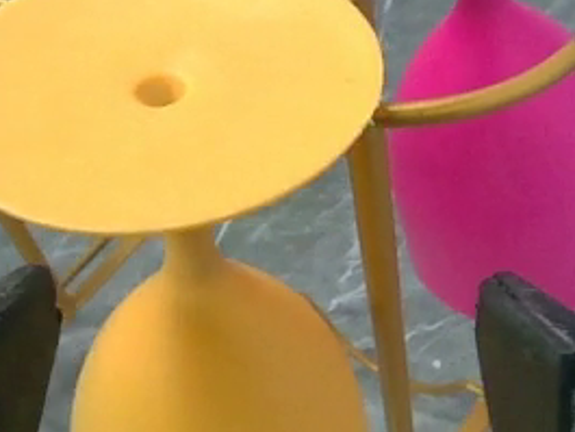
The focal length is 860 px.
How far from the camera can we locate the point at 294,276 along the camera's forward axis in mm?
537

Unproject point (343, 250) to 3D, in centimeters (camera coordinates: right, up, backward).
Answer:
(3.6, -2.2, -54.2)

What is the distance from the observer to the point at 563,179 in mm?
264

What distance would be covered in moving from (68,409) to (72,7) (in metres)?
0.40

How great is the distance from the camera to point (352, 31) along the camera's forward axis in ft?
0.48

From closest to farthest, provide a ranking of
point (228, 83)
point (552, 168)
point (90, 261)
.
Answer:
point (228, 83), point (552, 168), point (90, 261)

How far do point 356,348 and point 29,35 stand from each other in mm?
369

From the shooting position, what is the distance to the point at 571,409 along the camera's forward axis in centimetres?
10.2

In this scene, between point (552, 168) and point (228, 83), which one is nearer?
point (228, 83)

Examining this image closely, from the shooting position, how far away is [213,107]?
0.450 ft

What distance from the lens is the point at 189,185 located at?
0.12 m

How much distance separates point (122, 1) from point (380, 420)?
0.35m

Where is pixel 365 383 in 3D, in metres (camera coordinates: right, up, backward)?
(0.044, -0.093, -0.483)

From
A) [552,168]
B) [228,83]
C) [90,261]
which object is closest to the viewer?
[228,83]

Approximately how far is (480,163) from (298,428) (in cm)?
11.1

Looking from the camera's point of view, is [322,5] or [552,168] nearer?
[322,5]

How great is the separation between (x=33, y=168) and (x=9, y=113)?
1.4cm

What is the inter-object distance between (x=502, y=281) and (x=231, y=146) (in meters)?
0.05

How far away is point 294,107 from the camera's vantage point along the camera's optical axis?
13.5 cm

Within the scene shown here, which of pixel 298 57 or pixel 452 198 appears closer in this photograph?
pixel 298 57

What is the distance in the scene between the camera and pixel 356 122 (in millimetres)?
131

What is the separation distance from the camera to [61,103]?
5.42 inches

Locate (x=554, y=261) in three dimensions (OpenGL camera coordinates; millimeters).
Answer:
(89, -15, -283)
